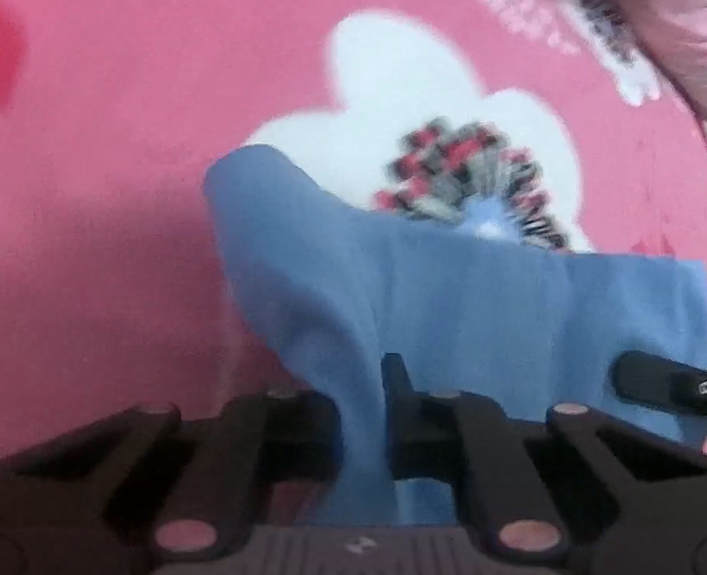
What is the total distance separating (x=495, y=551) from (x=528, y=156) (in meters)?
0.282

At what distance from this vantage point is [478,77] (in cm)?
30.1

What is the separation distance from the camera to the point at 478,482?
73mm

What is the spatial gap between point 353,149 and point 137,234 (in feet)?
0.313

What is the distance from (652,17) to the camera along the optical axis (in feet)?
1.689

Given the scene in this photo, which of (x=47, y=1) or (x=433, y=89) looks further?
(x=433, y=89)

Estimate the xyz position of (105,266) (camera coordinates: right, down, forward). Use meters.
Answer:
(-0.070, -0.005, 0.153)

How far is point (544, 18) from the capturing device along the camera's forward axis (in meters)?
0.403

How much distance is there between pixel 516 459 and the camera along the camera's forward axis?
80 millimetres

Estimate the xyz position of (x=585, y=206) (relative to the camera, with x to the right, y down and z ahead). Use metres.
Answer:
(0.146, -0.049, 0.341)

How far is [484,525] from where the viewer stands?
0.211 ft

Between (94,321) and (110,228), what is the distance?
0.095 ft

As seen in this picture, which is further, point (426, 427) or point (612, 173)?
point (612, 173)

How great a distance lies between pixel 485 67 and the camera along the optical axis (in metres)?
0.310

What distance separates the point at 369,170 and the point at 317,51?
5.6cm

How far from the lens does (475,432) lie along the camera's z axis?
0.294 ft

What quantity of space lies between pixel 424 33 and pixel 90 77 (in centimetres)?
18.3

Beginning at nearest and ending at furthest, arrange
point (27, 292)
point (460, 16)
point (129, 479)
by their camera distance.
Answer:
point (129, 479) < point (27, 292) < point (460, 16)

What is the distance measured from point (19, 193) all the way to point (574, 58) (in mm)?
418

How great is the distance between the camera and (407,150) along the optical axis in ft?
0.797

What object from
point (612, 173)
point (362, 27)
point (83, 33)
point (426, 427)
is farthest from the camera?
point (612, 173)

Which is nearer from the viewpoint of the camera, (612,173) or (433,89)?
(433,89)

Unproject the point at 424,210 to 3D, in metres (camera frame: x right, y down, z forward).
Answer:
(0.030, -0.032, 0.240)
